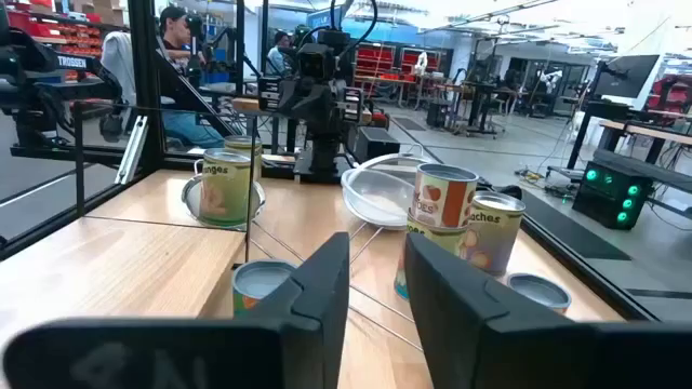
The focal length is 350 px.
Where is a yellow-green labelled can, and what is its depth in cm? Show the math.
Position in the image: (224, 163)
Edge pixels: (201, 185), (248, 185)
Span in the image = 248 - 201 = 47 px
Real span ≈ 6.2 cm
Distance = focal length * real span / span in the image = 350 * 6.2 / 47 = 46.2 cm
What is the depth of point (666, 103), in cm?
339.5
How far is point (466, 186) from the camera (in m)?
0.348
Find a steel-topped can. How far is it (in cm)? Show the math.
Position in the image: (446, 183)
Edge pixels: (414, 190), (470, 201)
Span in the image = sqrt((470 - 414)^2 + (201 - 190)^2) = 57 px
Real span ≈ 5.8 cm
Distance = focal length * real span / span in the image = 350 * 5.8 / 57 = 35.6 cm
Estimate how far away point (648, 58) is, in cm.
346.2
